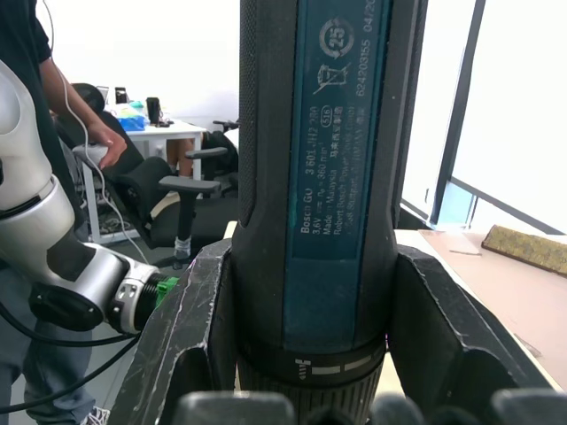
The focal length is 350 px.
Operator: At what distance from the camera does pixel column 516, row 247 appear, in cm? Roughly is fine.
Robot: I'd say 63 cm.
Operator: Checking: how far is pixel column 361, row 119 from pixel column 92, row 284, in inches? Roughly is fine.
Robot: 12 in
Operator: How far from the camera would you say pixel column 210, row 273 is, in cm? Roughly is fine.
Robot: It's 7 cm away.
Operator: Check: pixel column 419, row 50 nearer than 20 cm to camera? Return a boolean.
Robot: True
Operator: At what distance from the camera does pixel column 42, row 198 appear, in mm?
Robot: It's about 260 mm away.
